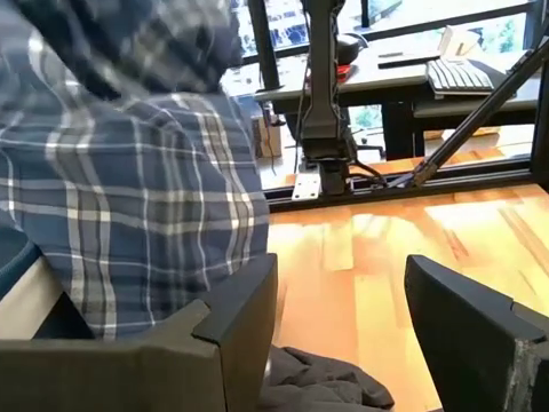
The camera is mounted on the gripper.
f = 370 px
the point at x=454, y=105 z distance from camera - 87.4cm
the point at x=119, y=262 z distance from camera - 19.8cm
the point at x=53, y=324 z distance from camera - 20.1cm
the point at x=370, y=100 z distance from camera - 88.4cm
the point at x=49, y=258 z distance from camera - 19.6cm
